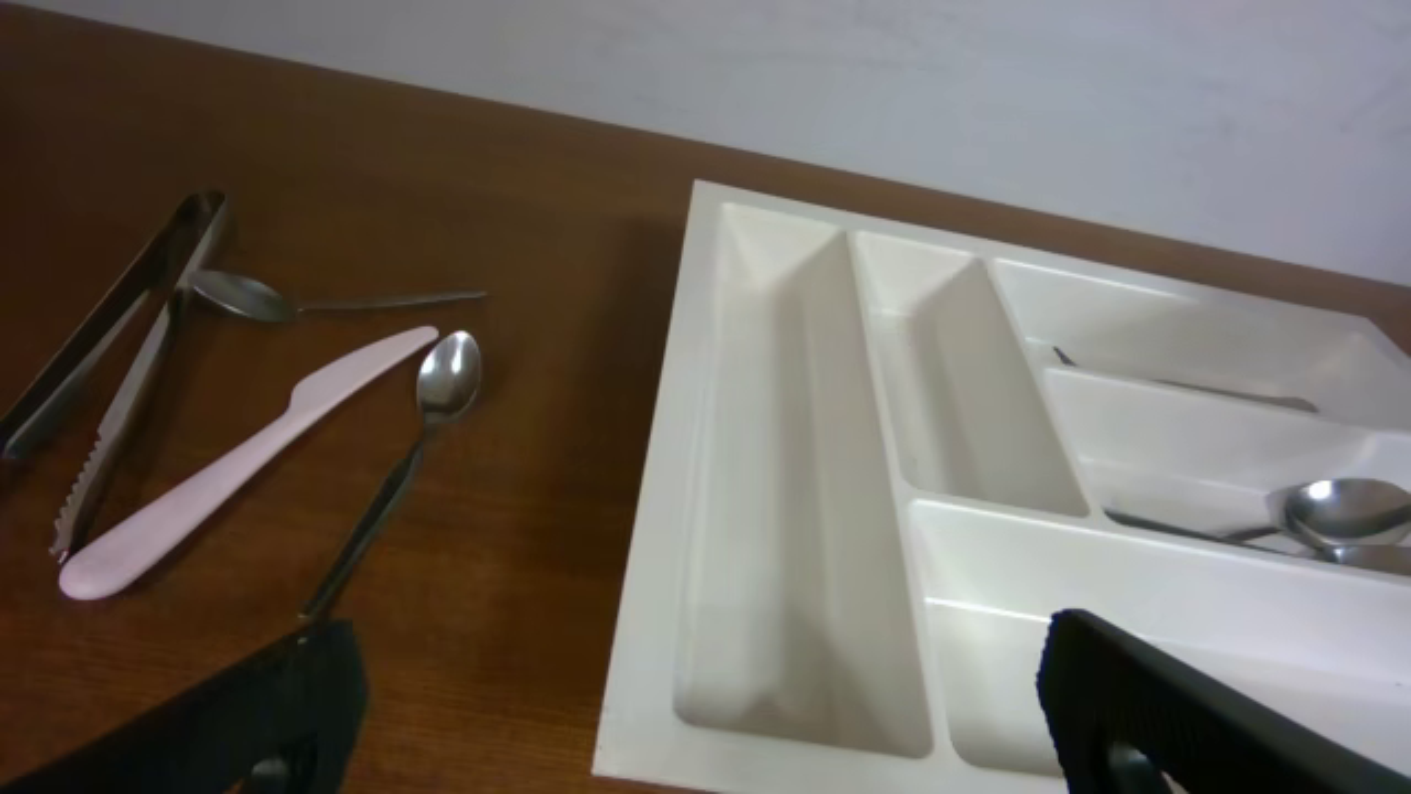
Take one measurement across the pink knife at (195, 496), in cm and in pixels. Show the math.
Actual span ≈ 16.2 cm
Edges: (68, 594), (415, 329)
Apparent span = √((415 − 68)² + (594 − 329)²) = 437 px
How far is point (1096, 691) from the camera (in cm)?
8.3
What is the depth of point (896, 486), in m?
0.261
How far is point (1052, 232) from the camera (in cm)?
59.1
